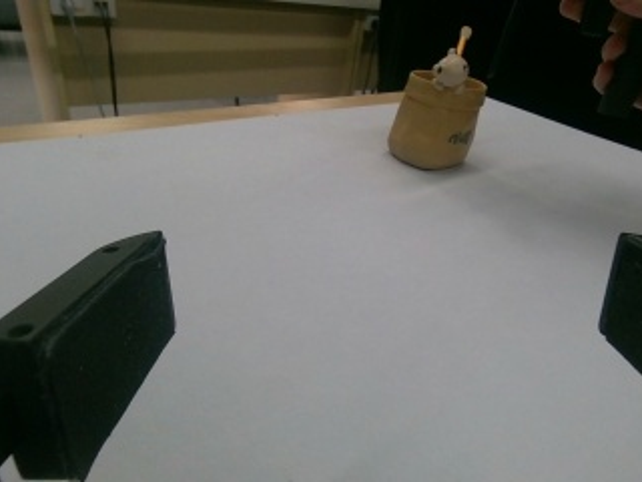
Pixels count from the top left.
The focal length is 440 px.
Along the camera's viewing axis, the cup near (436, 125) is 0.38 meters out.
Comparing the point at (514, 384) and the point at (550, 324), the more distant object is the point at (550, 324).
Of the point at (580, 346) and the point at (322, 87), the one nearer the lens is the point at (580, 346).
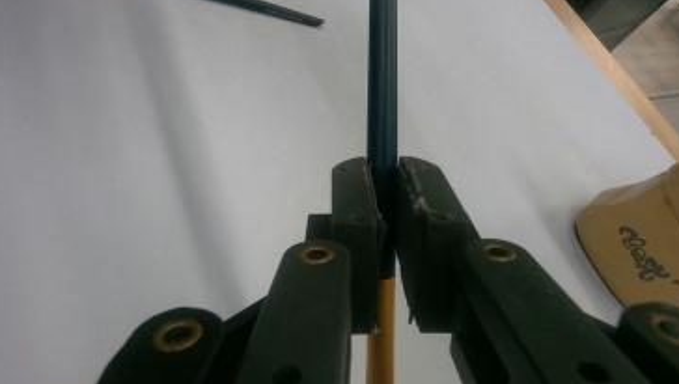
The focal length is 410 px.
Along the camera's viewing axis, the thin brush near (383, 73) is 0.11 meters out.
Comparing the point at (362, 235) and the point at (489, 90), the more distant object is the point at (489, 90).
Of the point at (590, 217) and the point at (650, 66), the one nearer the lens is the point at (590, 217).
